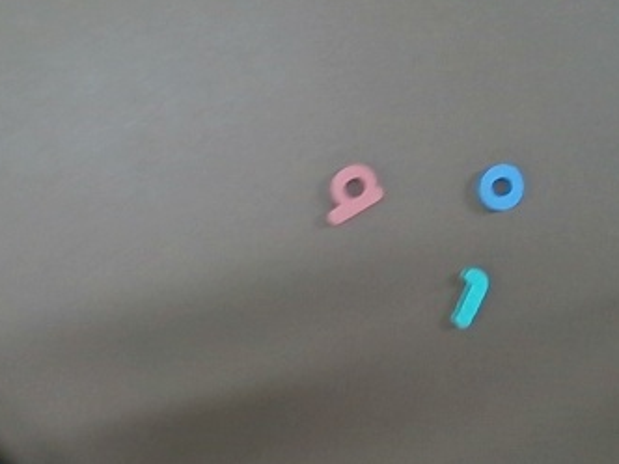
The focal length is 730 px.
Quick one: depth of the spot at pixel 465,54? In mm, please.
Close to 417 mm.
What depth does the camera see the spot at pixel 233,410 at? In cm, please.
40.1 cm or so.
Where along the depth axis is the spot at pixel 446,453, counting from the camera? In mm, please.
Looks like 427 mm.
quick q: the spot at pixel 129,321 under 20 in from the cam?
Yes.
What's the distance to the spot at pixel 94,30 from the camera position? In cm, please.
The depth is 37.6 cm.
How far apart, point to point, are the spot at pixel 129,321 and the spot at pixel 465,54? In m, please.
Roughly 0.232 m in a straight line.
